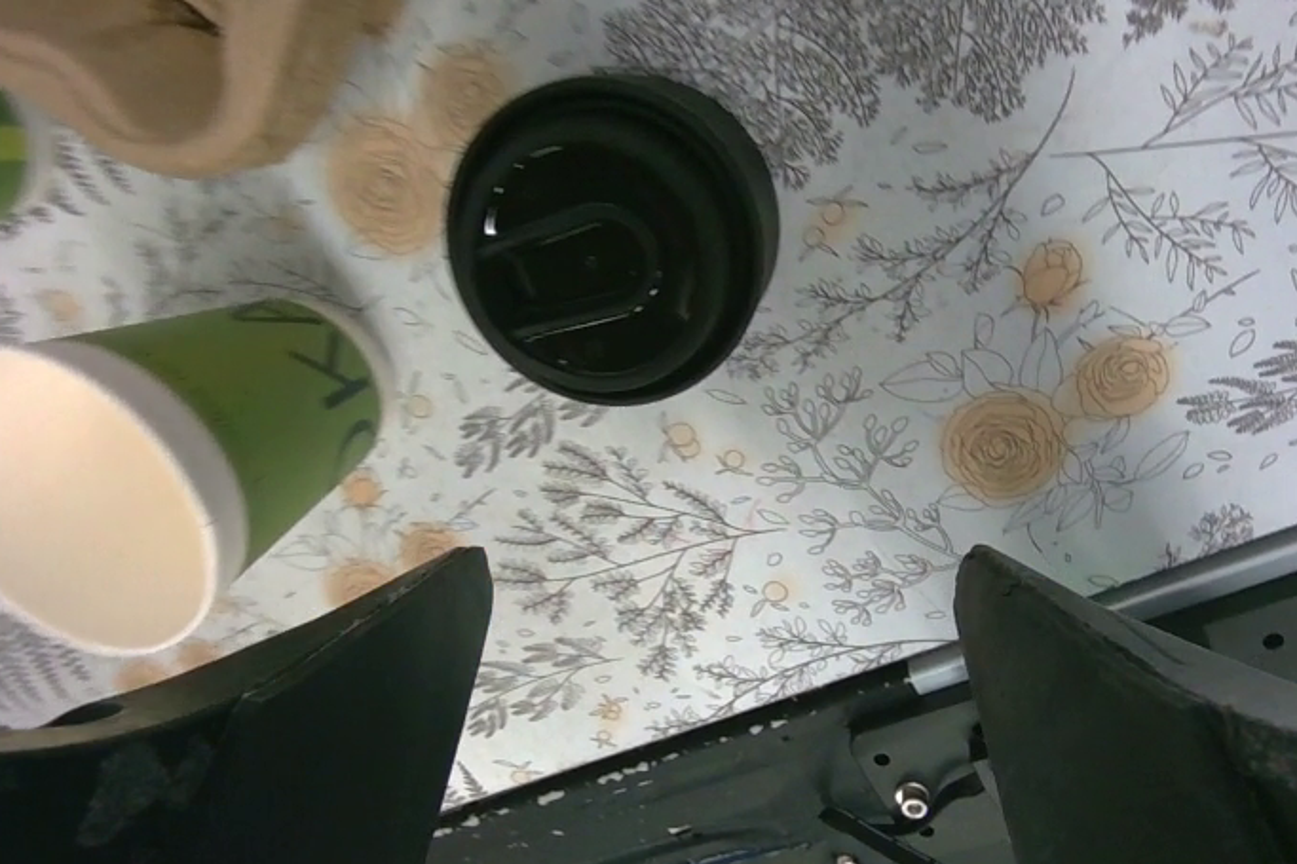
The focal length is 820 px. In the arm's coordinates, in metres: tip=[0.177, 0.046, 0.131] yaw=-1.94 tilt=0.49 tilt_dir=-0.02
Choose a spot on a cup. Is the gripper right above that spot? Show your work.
Cup: at (131, 447)
Spot straight below the gripper: (797, 357)
Error right in the picture ≈ -0.156 m
Error up in the picture ≈ 0.001 m
Picture right, in the arm's axes = (cos(yaw), sin(yaw)) = (cos(-1.94), sin(-1.94)) = (-0.361, -0.933)
Picture up, in the arm's axes = (-sin(yaw), cos(yaw)) = (0.933, -0.361)
Move = error right · picture right + error up · picture up = -0.156 · (-0.361, -0.933) + 0.001 · (0.933, -0.361) = (0.057, 0.145) m
Target = tip + move = (0.177, 0.046) + (0.057, 0.145) = (0.234, 0.191) m
Length of the move = √(0.057² + 0.145²) = 0.156 m
Lined up (within 0.02 m)? 0.156 ≥ 0.02, so no
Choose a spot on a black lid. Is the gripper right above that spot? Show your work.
Black lid: at (612, 207)
Spot straight below the gripper: (797, 357)
Error right in the picture ≈ -0.041 m
Error up in the picture ≈ 0.054 m
Picture right, in the arm's axes = (cos(yaw), sin(yaw)) = (cos(-1.94), sin(-1.94)) = (-0.361, -0.933)
Picture up, in the arm's axes = (-sin(yaw), cos(yaw)) = (0.933, -0.361)
Move = error right · picture right + error up · picture up = -0.041 · (-0.361, -0.933) + 0.054 · (0.933, -0.361) = (0.065, 0.019) m
Target = tip + move = (0.177, 0.046) + (0.065, 0.019) = (0.242, 0.065) m
Length of the move = √(0.065² + 0.019²) = 0.068 m
Lined up (within 0.02 m)? 0.068 ≥ 0.02, so no
